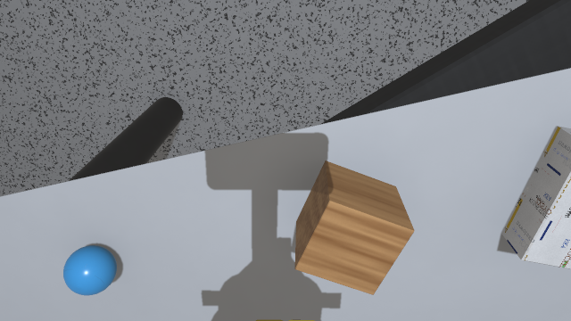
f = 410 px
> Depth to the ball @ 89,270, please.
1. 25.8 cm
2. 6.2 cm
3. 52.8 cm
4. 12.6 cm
1. 25.8 cm
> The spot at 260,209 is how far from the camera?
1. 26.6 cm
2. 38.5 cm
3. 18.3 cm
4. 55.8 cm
1. 26.6 cm
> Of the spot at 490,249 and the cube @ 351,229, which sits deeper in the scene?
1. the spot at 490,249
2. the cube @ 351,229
1. the spot at 490,249
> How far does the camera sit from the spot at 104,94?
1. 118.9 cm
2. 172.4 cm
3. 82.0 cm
1. 118.9 cm
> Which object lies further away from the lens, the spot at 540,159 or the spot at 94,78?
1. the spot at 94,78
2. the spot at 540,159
1. the spot at 94,78
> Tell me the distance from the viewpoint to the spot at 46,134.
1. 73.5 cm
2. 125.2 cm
2. 125.2 cm
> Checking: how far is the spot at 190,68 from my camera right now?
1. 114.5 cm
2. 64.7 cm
1. 114.5 cm
